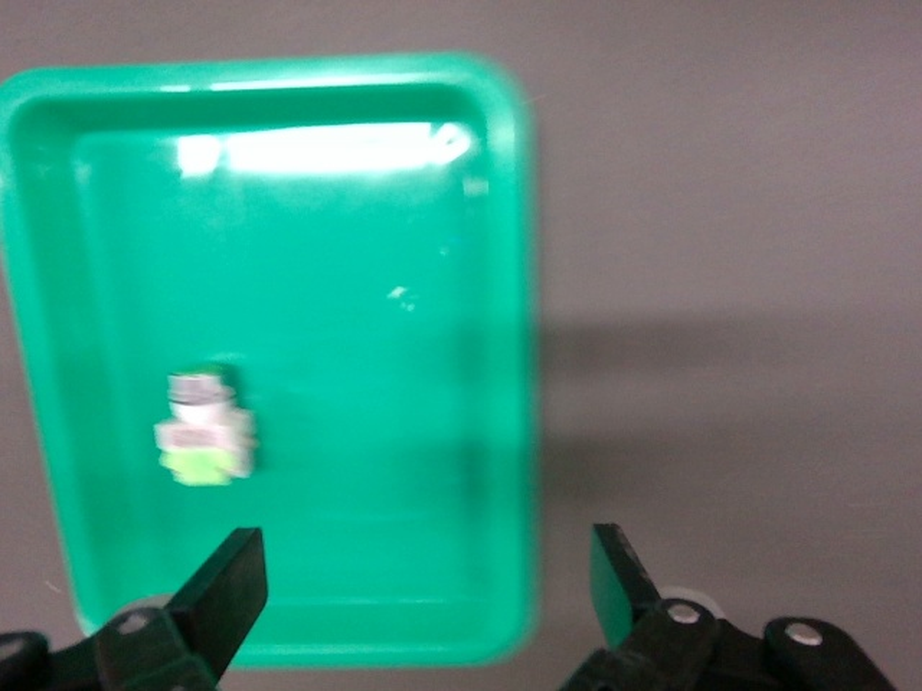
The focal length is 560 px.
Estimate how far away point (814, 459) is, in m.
0.33
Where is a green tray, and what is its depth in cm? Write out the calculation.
Pixel: (309, 223)
Opposite edges: (28, 370), (532, 357)
Apparent span = sqrt((532 - 28)^2 + (370 - 357)^2) = 504 px
True span ≈ 27.2 cm
Depth = focal length * true span / apparent span = 560 * 27.2 / 504 = 30.2 cm
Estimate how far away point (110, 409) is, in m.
0.33
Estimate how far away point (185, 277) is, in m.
0.32
